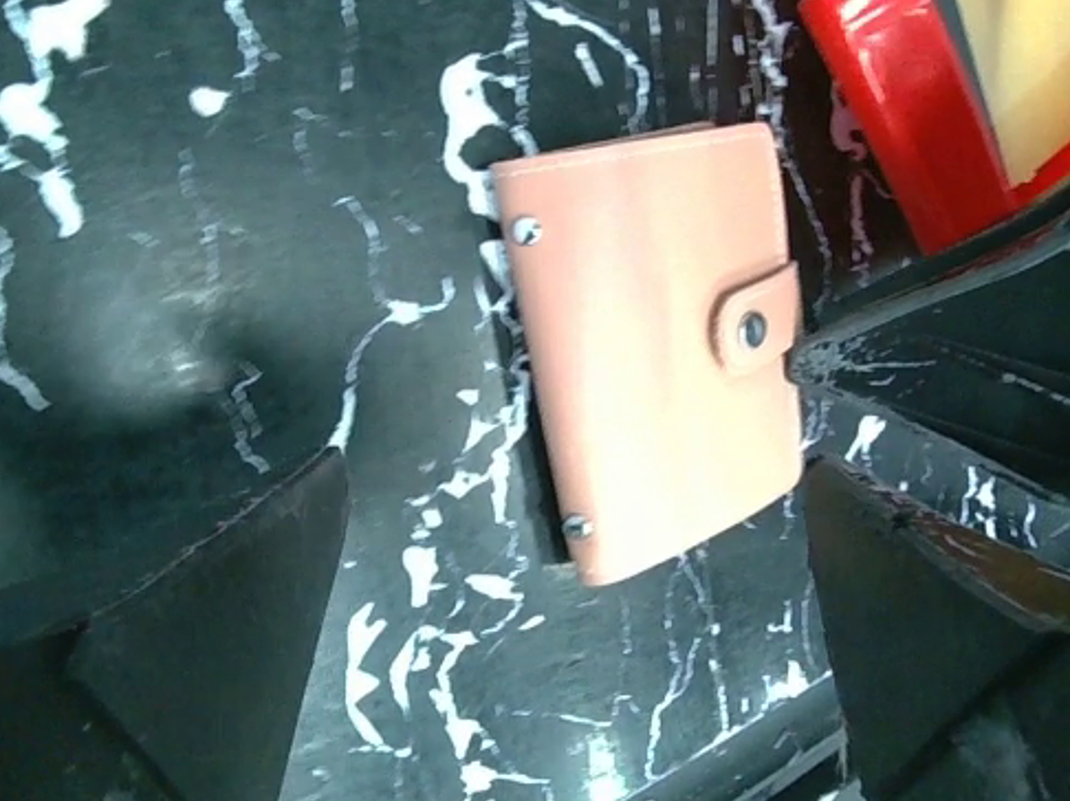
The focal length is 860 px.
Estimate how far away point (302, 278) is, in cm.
17.9
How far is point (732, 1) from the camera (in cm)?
23.6
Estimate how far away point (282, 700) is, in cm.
11.9
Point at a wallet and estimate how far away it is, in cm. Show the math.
Location: (657, 291)
Endpoints: (628, 139), (707, 537)
Apparent span = sqrt((707 - 628)**2 + (537 - 139)**2) = 406 px
Real span ~ 10.4 cm
Depth = focal length * real span / apparent span = 860 * 10.4 / 406 = 22.0 cm
